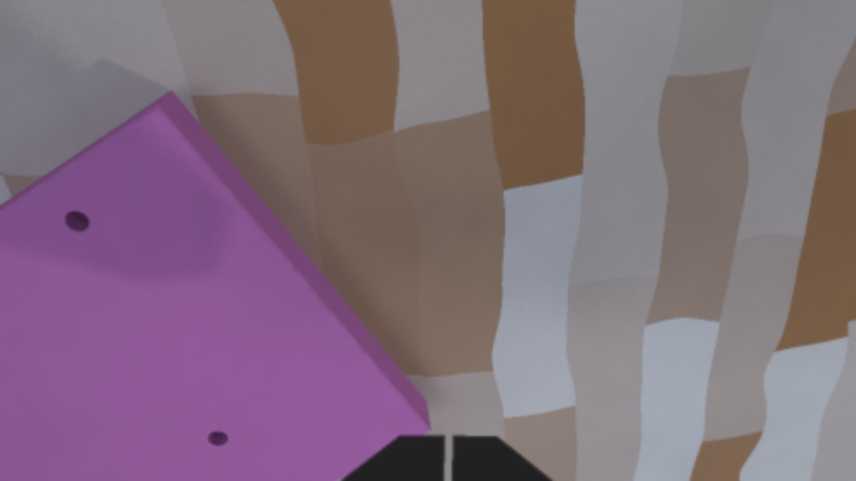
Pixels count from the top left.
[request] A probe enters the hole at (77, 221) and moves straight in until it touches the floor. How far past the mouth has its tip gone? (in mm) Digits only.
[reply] 4
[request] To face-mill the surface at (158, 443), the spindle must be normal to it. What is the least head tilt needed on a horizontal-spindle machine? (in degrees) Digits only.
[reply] 90
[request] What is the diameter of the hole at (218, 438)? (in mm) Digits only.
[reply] 4
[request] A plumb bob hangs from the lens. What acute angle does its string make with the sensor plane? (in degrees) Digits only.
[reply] 63
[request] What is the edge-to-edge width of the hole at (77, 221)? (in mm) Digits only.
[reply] 4
